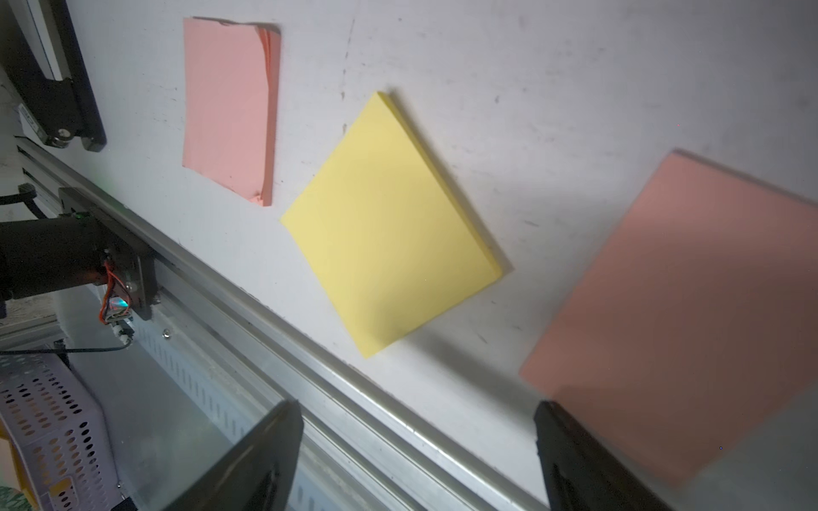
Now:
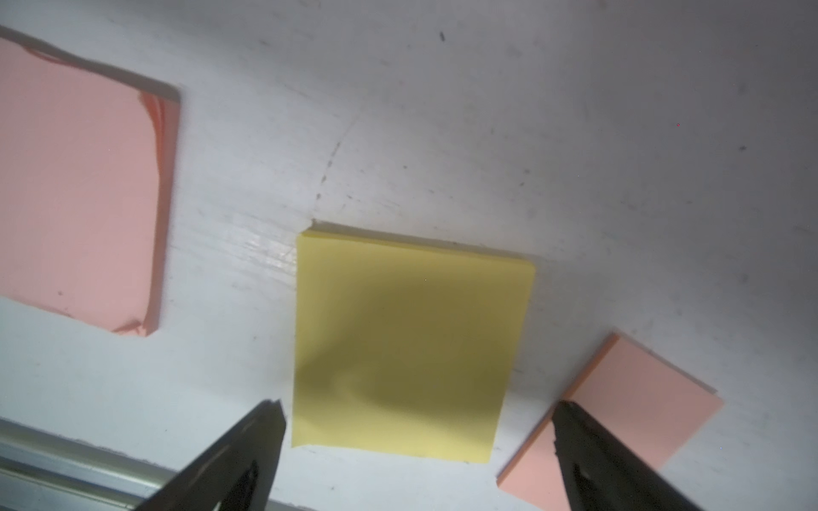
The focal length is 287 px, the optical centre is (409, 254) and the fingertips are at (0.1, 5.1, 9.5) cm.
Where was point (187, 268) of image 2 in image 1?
[281, 154]
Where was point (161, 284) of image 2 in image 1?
[272, 170]
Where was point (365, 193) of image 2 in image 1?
[373, 57]
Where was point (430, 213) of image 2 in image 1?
[425, 56]
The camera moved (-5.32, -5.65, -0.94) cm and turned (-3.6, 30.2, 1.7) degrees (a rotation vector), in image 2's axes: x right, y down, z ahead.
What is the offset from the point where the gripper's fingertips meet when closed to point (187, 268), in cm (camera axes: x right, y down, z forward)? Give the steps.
In image 1: (281, 154)
Lens distortion: small
Corrected for the turn = (281, 154) rotated by (3.6, -30.2, -1.7) degrees = (-8, 77)
Shift in x = -8 - 187 = -195 px
Pixels from centre = -8 - 409 = -417 px
Depth = (focal length * move right - pixels from centre * move ahead) / shift = (287 * (-5.32) - (-417) * (-0.94)) / (-195) = (-1526.84 - 391.98) / (-195) = -1918.82 / (-195) = 9.8 cm
Right of the camera = (x - centre x) * depth / focal length = (187 - 409) * 9.8 / 287 = -7.6 cm
Down from the camera = (y - centre y) * depth / focal length = (268 - 254) * 9.8 / 287 = 0.5 cm
Offset = (right, down, depth) - fingertips = (-7.6, 0.5, 9.8) - (0.1, 5.1, 9.5) = (-7.7, -4.6, 0.3) cm
Is that point where the fingertips would close? no
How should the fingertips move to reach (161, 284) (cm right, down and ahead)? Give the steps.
In image 1: (272, 170)
Lens distortion: small
Corrected for the turn = (272, 170) rotated by (3.6, -30.2, -1.7) degrees = (-29, 100)
Shift in x = -29 - 161 = -190 px
Pixels from centre = -29 - 409 = -438 px
Depth = (focal length * move right - pixels from centre * move ahead) / shift = (287 * (-5.32) - (-438) * (-0.94)) / (-190) = (-1526.84 - 411.72) / (-190) = -1938.56 / (-190) = 10.2 cm
Right of the camera = (x - centre x) * depth / focal length = (161 - 409) * 10.2 / 287 = -8.8 cm
Down from the camera = (y - centre y) * depth / focal length = (284 - 254) * 10.2 / 287 = 1.1 cm
Offset = (right, down, depth) - fingertips = (-8.8, 1.1, 10.2) - (0.1, 5.1, 9.5) = (-8.9, -4.0, 0.7) cm
Is that point where the fingertips would close? no
